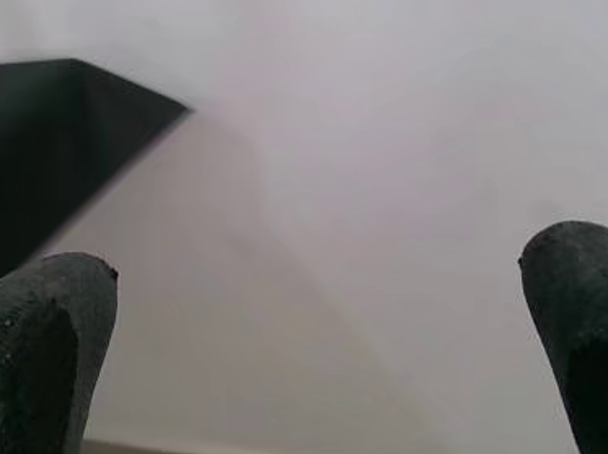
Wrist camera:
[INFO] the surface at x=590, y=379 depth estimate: 8.2 cm
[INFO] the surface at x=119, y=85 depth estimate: 54.9 cm
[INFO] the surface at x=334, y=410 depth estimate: 85.0 cm
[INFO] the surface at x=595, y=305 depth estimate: 8.1 cm
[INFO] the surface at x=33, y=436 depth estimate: 7.2 cm
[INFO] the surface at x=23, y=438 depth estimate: 7.0 cm
